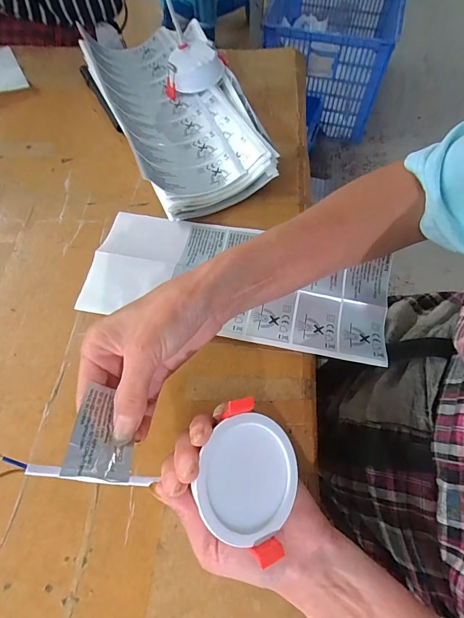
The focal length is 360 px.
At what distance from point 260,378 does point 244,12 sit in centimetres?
229.8

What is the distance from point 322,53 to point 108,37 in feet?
2.954

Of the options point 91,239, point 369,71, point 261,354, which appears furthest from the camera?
point 369,71

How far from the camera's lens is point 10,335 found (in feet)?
1.126

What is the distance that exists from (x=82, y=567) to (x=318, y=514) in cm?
17.4

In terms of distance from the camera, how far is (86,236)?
1.292 ft

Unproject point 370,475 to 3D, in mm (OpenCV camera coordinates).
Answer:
(123, 148, 320)

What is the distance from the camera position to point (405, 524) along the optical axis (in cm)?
29.7

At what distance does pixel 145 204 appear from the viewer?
0.411m

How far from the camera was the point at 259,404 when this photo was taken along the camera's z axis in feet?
1.009

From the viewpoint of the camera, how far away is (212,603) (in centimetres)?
25.0

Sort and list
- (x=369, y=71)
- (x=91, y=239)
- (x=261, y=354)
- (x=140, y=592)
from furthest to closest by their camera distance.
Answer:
(x=369, y=71) > (x=91, y=239) > (x=261, y=354) > (x=140, y=592)

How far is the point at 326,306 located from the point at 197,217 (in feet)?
0.557

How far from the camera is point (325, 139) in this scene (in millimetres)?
1602

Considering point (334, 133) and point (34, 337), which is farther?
point (334, 133)

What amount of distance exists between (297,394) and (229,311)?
0.106m

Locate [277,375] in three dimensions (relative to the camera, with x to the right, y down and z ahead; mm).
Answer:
(40, 59, 318)

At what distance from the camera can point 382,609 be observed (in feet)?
0.730

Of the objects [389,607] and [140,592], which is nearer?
[389,607]

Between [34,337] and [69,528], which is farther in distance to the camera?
[34,337]

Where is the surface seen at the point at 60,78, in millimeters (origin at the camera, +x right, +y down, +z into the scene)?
(-247, -331, 517)

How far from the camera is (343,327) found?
13.39 inches
